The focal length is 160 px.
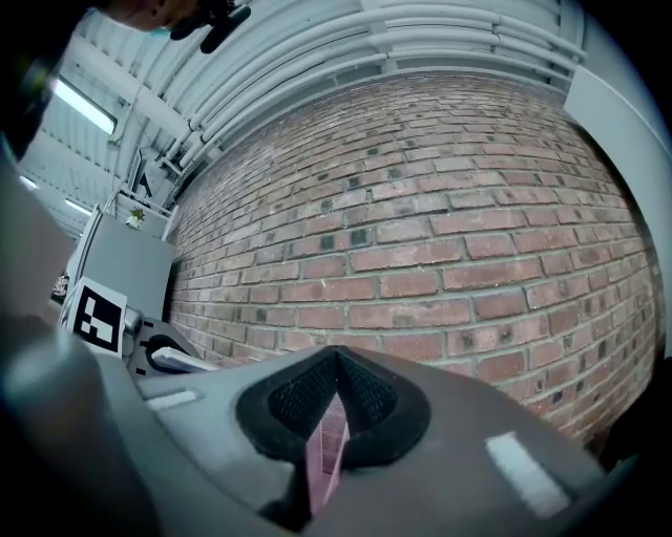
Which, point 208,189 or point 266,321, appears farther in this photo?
point 208,189

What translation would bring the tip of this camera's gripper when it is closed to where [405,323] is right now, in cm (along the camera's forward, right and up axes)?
(16.6, 13.6, -5.1)

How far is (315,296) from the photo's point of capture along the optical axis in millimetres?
357

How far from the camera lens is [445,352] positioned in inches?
9.09

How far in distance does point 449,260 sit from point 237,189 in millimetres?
921

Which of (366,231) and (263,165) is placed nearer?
(366,231)

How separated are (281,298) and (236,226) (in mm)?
411

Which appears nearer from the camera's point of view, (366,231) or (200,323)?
(366,231)

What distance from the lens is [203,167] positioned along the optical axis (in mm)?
1377

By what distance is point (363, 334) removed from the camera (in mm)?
296

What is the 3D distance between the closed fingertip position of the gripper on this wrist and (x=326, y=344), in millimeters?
237

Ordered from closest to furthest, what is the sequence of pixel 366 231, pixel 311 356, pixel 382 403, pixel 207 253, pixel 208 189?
pixel 382 403, pixel 311 356, pixel 366 231, pixel 207 253, pixel 208 189

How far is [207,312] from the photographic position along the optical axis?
511 mm

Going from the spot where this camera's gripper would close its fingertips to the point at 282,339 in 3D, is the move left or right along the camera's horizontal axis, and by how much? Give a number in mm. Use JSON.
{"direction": "left", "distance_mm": 123}

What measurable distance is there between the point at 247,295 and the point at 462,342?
0.542 meters

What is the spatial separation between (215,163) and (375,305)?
6.131 feet

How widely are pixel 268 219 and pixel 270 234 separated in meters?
0.067

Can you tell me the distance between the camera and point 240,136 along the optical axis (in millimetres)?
1137

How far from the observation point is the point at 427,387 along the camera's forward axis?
54 millimetres

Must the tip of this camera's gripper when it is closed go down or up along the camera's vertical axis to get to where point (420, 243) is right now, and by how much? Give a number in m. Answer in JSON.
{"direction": "up", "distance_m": 0.102}

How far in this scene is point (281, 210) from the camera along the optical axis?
490 mm

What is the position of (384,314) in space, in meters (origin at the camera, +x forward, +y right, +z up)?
(0.292, 0.093, -0.089)

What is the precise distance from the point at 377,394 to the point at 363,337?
0.793ft

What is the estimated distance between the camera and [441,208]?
303 mm

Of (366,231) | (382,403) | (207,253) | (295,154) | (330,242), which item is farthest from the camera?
(207,253)

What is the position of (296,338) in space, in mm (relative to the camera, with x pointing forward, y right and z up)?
(344, -92, -163)

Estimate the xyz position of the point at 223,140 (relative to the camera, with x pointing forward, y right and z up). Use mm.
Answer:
(1147, -1151, 1304)
